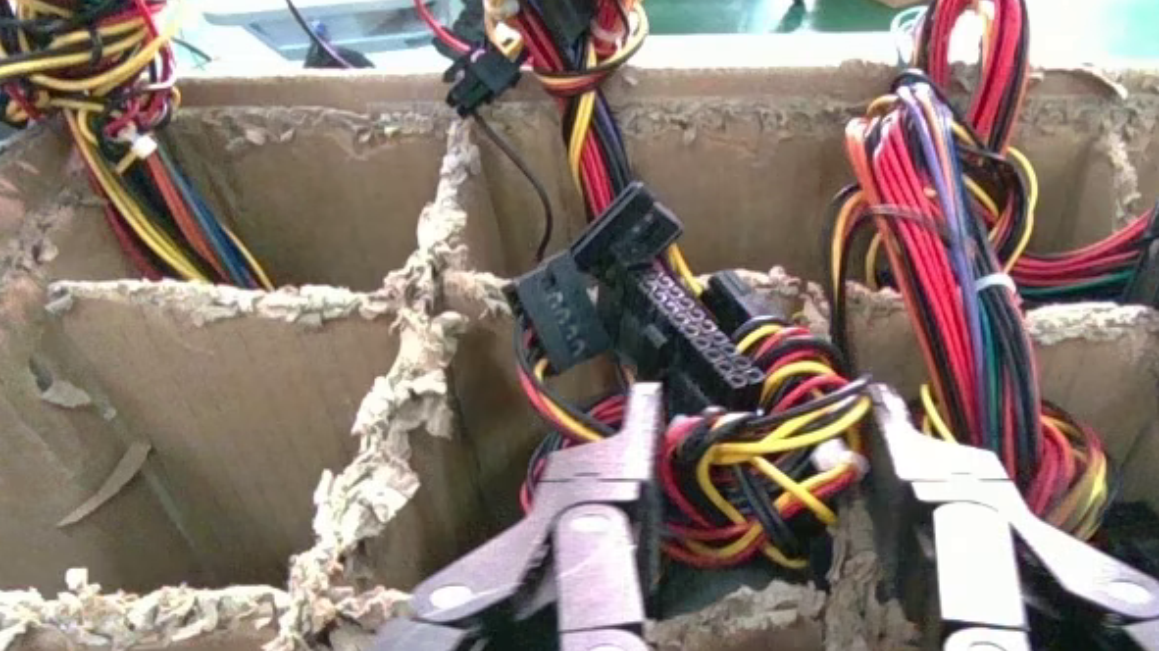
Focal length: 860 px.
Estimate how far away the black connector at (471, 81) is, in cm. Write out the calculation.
Actual size ≈ 2.0 cm
Edges: (447, 98), (507, 57)
Size in pixels = √((507 − 447)² + (98 − 57)²) = 73 px
Depth = focal length × actual size / size in pixels = 860 × 2.0 / 73 = 23.6 cm
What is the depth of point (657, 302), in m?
0.176
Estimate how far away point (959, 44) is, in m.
0.240
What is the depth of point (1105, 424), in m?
0.213
